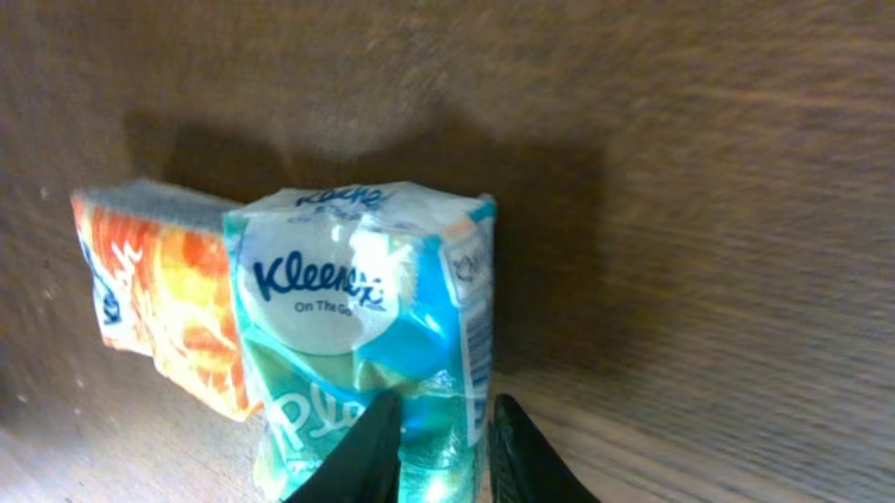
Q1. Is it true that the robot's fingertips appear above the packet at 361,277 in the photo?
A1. no

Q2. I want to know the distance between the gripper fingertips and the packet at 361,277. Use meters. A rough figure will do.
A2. 0.04

